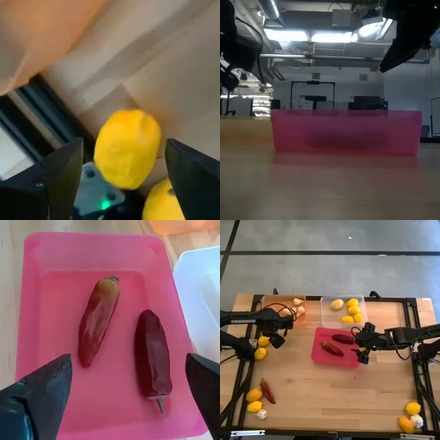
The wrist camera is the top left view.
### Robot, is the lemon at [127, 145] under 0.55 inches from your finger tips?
no

